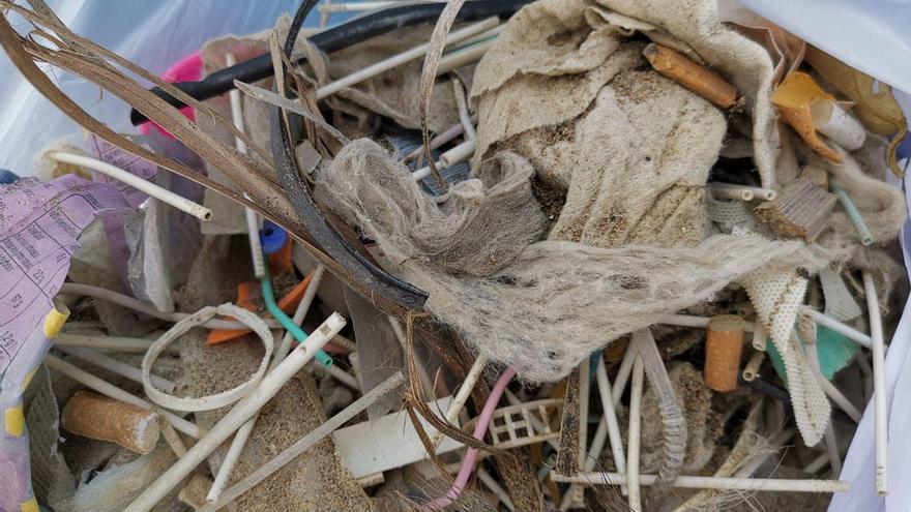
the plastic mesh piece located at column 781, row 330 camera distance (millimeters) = 198
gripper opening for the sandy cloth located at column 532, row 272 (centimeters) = 4
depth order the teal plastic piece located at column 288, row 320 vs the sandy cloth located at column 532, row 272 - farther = teal plastic piece
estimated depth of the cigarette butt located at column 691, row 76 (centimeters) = 20
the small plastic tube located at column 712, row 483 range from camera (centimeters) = 20
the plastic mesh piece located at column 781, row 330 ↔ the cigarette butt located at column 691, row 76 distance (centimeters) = 6
